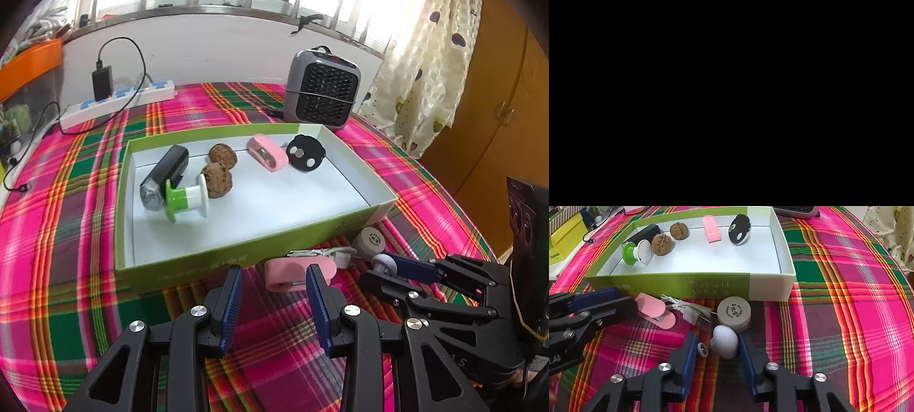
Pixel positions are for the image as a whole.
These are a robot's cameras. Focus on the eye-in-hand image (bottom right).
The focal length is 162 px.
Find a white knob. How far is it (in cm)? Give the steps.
Position in the image: (725, 341)
Edges: (720, 356), (729, 327)
Apparent span = √((729 - 720)² + (356 - 327)²) = 30 px
True span ≈ 2.1 cm
Depth = focal length · true span / apparent span = 162 · 2.1 / 30 = 11.3 cm
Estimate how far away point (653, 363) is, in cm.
12.2
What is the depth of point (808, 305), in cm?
13.7
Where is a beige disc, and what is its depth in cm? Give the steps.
Position in the image: (734, 313)
Edges: (719, 304), (749, 321)
Apparent span = √((749 - 719)² + (321 - 304)²) = 34 px
True span ≈ 2.8 cm
Depth = focal length · true span / apparent span = 162 · 2.8 / 34 = 13.3 cm
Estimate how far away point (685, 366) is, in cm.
7.8
